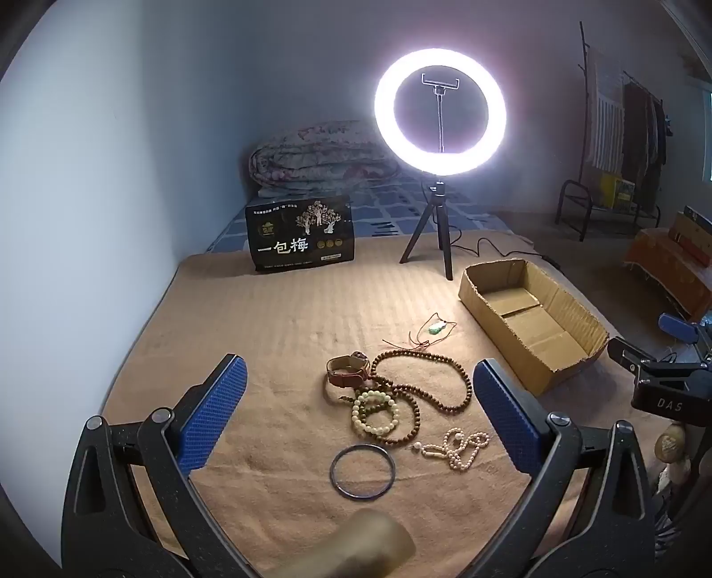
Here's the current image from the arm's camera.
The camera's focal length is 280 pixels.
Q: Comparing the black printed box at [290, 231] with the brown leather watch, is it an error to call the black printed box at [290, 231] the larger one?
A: no
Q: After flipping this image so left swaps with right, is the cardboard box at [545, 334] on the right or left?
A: left
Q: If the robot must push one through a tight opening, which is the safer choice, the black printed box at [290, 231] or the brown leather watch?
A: the brown leather watch
